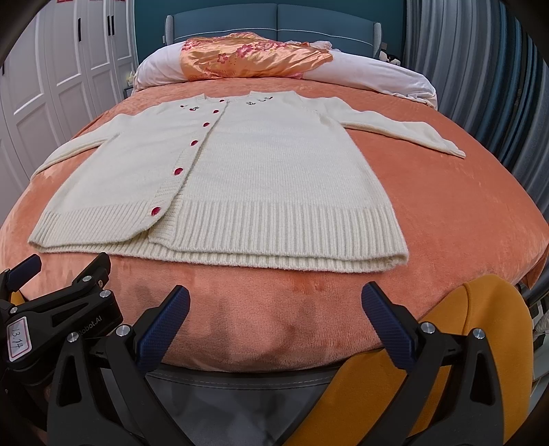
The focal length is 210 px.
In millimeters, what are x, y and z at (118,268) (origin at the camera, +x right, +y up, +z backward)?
(-150, -43, -163)

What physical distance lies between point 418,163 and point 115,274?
0.477m

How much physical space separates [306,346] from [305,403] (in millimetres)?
56

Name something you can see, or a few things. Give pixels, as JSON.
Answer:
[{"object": "grey curtain", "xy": [480, 85]}]

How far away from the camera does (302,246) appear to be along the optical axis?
0.583 feet

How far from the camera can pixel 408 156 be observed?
331mm

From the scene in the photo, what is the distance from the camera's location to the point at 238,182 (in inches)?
9.19

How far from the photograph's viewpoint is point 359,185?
233mm

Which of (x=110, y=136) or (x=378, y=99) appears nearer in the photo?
(x=110, y=136)

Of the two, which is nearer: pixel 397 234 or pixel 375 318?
pixel 375 318

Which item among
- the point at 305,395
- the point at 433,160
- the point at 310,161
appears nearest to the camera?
the point at 305,395

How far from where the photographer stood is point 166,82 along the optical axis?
0.853 m

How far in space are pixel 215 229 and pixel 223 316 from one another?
78 mm

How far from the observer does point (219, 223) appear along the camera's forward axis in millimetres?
191

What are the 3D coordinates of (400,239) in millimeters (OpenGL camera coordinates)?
(111, -14, -161)

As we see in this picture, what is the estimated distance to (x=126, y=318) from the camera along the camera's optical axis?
0.439 feet

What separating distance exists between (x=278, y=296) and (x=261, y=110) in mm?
397

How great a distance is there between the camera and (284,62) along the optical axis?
30.41 inches
